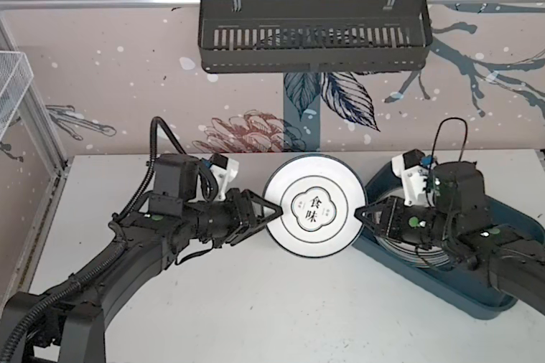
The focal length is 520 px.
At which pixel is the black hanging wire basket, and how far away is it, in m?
(239, 33), 0.954 m
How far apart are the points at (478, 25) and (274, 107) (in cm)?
44.9
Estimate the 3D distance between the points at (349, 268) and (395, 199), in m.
0.295
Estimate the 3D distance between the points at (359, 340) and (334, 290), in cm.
11.0
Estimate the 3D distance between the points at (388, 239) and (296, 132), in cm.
50.8
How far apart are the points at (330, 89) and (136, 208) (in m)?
0.576
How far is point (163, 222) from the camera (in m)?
0.695
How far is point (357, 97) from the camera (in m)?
1.166
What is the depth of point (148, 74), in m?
1.097
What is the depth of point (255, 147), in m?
1.254
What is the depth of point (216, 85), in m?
1.131
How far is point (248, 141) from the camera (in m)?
1.245
